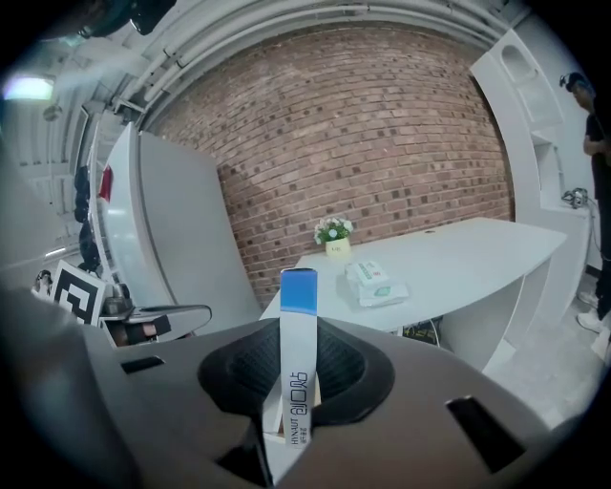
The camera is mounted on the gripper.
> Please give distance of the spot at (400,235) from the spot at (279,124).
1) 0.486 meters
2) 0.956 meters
2
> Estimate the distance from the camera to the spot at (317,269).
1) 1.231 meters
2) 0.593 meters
2
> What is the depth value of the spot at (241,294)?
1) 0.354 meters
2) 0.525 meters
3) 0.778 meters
3
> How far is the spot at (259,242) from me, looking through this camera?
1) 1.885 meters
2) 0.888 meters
2
